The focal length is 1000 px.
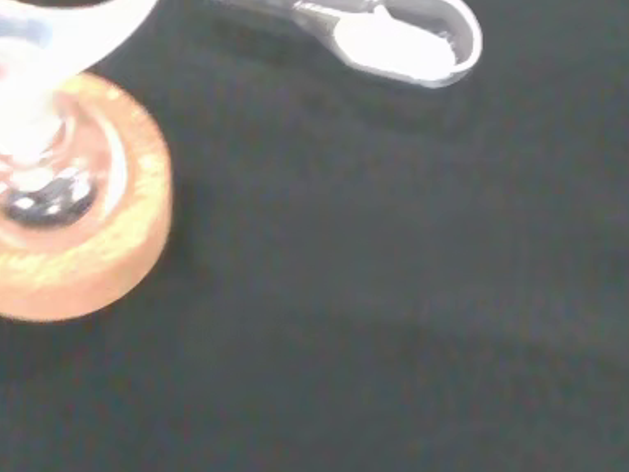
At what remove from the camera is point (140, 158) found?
338 mm

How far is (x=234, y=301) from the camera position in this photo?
0.355m

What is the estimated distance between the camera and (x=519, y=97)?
401mm

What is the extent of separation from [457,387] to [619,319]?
0.069 m

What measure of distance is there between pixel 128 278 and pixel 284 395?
0.216ft

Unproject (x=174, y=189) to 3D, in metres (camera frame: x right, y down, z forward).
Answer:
(-0.050, -0.017, 0.370)

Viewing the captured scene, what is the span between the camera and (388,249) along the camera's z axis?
0.369 metres

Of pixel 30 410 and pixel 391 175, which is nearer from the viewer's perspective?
pixel 30 410

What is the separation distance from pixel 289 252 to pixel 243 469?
0.080m

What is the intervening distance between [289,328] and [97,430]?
0.072 metres

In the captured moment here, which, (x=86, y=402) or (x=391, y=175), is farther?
(x=391, y=175)

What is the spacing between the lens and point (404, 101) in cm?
39.4

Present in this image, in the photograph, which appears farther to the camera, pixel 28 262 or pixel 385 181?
pixel 385 181

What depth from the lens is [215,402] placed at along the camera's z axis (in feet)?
1.118

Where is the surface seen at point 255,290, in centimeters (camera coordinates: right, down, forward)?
(-2.1, 1.9, 35.8)

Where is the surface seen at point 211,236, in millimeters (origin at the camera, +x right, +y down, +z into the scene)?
(-37, 0, 364)

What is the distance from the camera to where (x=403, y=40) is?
1.300 ft

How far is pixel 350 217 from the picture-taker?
37.3cm

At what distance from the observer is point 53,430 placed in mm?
332

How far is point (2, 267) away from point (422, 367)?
0.468ft

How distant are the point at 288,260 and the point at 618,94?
0.511 ft
